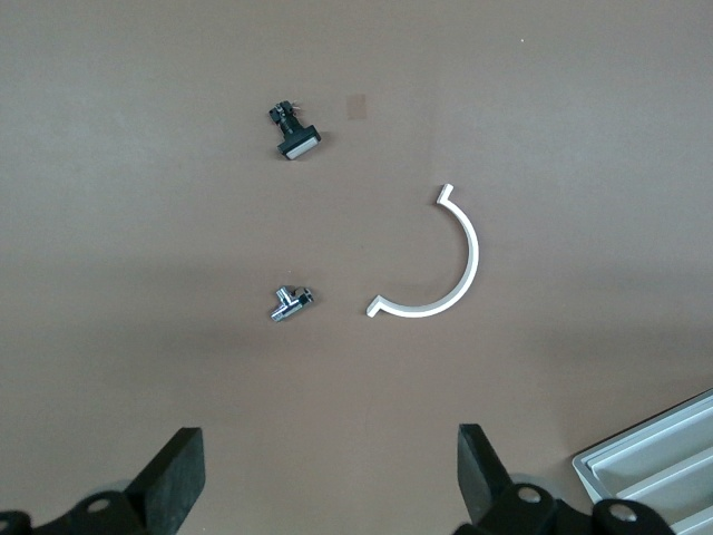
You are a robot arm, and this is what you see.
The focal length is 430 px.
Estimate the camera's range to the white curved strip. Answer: The distance between the lens and the white curved strip is 561 millimeters.
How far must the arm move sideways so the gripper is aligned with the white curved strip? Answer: For the fingers to line up with the white curved strip, the hand should shift 36 millimeters to the right.
